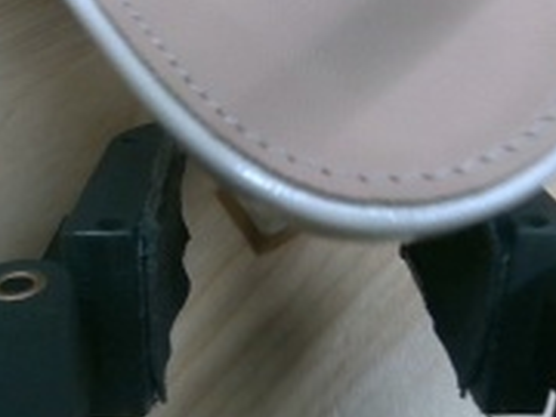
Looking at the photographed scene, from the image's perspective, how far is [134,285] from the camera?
0.078 meters

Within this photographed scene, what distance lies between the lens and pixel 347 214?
0.072m

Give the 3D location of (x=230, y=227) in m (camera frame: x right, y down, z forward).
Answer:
(-0.009, 0.004, 0.130)

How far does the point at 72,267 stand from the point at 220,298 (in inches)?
1.98

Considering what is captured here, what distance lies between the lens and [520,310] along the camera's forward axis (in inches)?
3.30

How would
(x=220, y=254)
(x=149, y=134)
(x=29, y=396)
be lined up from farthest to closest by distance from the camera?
(x=220, y=254) → (x=149, y=134) → (x=29, y=396)

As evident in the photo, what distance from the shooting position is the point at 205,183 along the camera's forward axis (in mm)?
133

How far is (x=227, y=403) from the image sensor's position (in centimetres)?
11.8

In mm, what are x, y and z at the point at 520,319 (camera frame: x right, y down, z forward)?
(30, 14, 84)

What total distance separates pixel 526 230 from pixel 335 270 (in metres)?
0.052

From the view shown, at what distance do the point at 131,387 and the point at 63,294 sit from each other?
0.052ft

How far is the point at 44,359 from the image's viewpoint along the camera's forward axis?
2.47 inches

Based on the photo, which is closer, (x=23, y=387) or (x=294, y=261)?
(x=23, y=387)

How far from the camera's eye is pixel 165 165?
0.307ft

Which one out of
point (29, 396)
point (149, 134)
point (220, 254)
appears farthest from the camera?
point (220, 254)

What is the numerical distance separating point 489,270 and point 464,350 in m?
0.013

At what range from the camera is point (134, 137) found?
0.334 ft

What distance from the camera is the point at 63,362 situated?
62 mm

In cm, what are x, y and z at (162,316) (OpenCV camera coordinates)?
(-1.5, 1.4, 8.4)

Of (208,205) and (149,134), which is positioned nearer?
(149,134)

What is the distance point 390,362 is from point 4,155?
0.276ft

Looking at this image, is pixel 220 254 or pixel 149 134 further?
pixel 220 254

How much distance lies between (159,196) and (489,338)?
0.149ft
